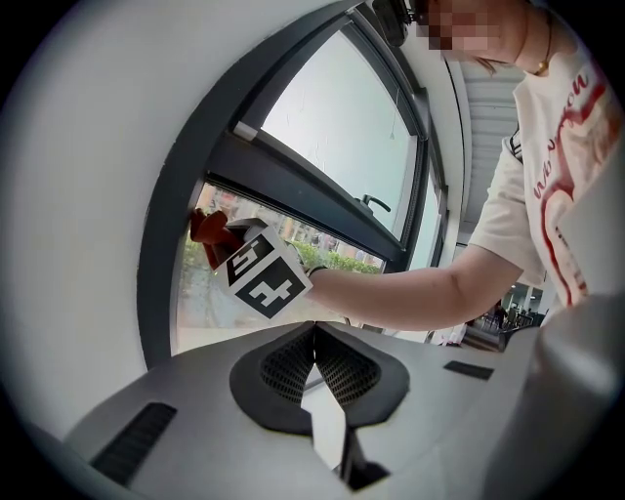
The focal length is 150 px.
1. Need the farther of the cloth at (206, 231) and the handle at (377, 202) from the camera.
the handle
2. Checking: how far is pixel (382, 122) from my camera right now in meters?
0.51m
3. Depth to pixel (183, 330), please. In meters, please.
0.26m
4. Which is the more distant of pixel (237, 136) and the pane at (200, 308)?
the pane at (200, 308)
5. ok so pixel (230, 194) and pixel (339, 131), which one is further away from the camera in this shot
pixel (339, 131)
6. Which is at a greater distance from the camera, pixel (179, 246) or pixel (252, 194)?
pixel (252, 194)
